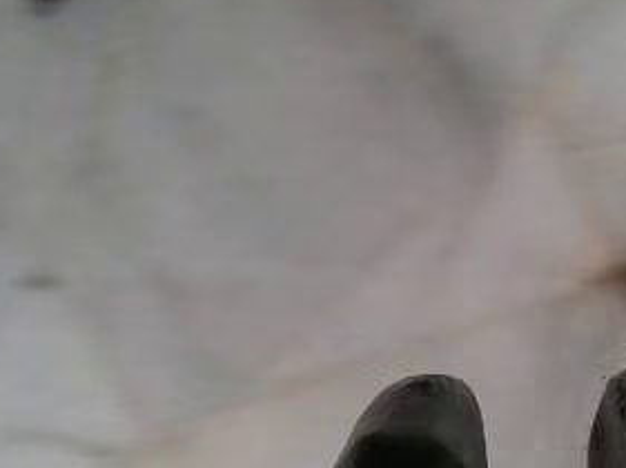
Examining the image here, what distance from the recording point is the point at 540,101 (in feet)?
2.327

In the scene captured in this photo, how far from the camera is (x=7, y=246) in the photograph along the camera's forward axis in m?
0.856

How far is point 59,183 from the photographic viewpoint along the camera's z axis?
851 mm

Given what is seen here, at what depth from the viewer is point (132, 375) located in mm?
801

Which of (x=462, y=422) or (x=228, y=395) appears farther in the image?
(x=228, y=395)

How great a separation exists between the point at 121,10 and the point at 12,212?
0.202m

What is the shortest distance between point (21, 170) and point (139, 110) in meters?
0.119

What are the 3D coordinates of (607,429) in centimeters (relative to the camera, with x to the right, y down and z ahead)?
(3.2, 2.1, 9.3)

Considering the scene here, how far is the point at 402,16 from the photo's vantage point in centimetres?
78.9

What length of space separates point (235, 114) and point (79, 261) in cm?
18.6

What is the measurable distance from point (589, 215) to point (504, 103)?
0.126 meters

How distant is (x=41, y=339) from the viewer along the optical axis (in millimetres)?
833

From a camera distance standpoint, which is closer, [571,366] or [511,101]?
[571,366]

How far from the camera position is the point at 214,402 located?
77.1 centimetres

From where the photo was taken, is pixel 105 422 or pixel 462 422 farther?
pixel 105 422

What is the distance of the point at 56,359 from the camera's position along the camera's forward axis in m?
0.825

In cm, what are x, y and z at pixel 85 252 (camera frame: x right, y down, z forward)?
(-19.3, 1.9, 83.3)
